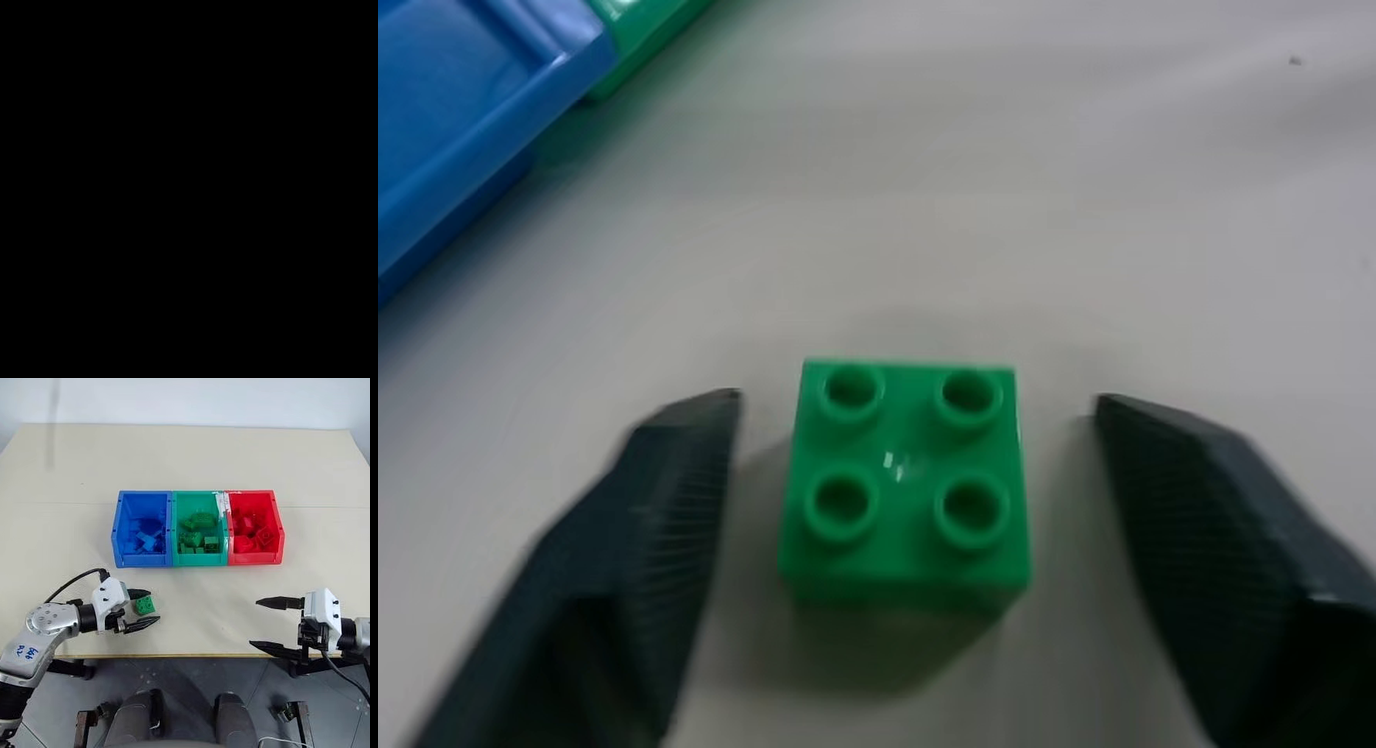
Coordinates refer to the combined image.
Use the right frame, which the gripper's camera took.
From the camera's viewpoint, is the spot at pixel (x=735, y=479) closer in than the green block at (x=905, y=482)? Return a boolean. false
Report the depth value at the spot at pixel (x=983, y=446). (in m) 0.086 metres
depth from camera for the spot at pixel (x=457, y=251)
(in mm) 135 millimetres
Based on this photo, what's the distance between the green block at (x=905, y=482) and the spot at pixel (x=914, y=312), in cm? 4.7 centimetres
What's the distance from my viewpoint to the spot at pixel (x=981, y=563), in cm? 7.8 centimetres
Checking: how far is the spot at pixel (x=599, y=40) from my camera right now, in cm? 12.5 centimetres
